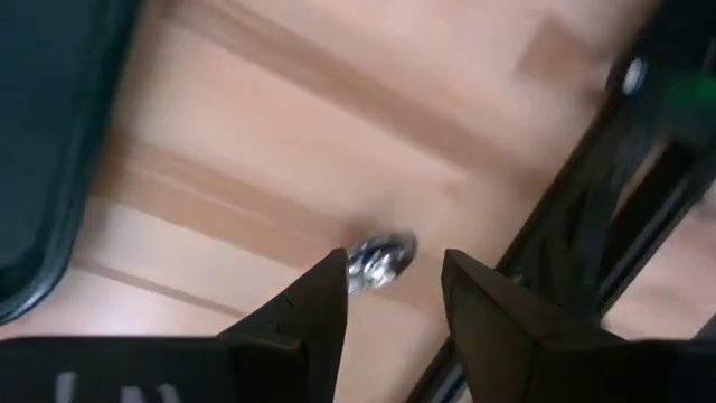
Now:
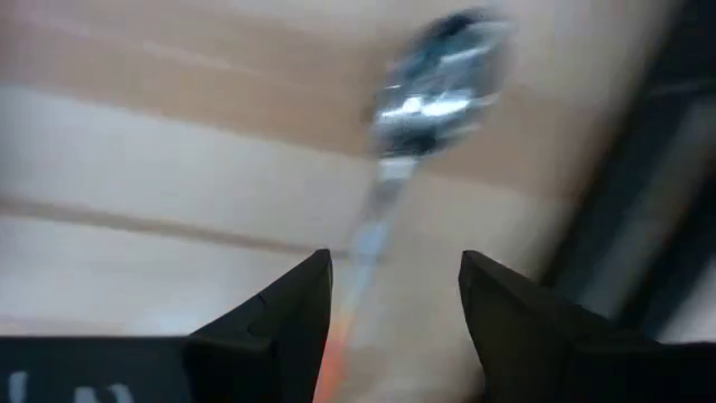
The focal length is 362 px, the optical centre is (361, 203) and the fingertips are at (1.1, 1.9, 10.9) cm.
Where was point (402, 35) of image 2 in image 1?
[367, 223]
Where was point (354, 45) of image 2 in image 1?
[338, 224]
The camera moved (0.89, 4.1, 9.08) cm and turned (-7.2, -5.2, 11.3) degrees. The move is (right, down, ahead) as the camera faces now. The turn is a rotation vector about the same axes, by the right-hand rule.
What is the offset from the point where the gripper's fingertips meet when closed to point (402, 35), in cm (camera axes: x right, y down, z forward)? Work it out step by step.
Match in image 1: (367, 223)
Lens distortion: small
With the camera's turn undone = (367, 223) rotated by (7.2, 5.2, -11.3) degrees = (399, 173)
Parallax in y = 173 - 35 = 138 px
Pixels from centre = 173 - 203 = -30 px
Depth = (focal length · move down - pixels from centre · move ahead) / parallax = (362 · 4.1 - (-30) · 9.08) / 138 = (1484.2 - (-272.4)) / 138 = 1756.6 / 138 = 12.7 cm
Right of the camera = (x - centre x) · depth / focal length = (402 - 361) · 12.7 / 362 = 1.4 cm
Down from the camera = (y - centre y) · depth / focal length = (35 - 203) · 12.7 / 362 = -5.9 cm
Offset = (right, down, depth) - fingertips = (1.4, -5.9, 12.7) - (1.1, 1.9, 10.9) = (0.3, -7.8, 1.8) cm
Between the fingers? no
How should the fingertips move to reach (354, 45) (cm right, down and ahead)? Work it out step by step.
Match in image 1: (338, 224)
Lens distortion: small
With the camera's turn undone = (338, 224) rotated by (7.2, 5.2, -11.3) degrees = (371, 180)
Parallax in y = 180 - 45 = 135 px
Pixels from centre = 180 - 203 = -23 px
Depth = (focal length · move down - pixels from centre · move ahead) / parallax = (362 · 4.1 - (-23) · 9.08) / 135 = (1484.2 - (-208.84)) / 135 = 1693.04 / 135 = 12.5 cm
Right of the camera = (x - centre x) · depth / focal length = (354 - 361) · 12.5 / 362 = -0.2 cm
Down from the camera = (y - centre y) · depth / focal length = (45 - 203) · 12.5 / 362 = -5.5 cm
Offset = (right, down, depth) - fingertips = (-0.2, -5.5, 12.5) - (1.1, 1.9, 10.9) = (-1.3, -7.4, 1.6) cm
Between the fingers? no
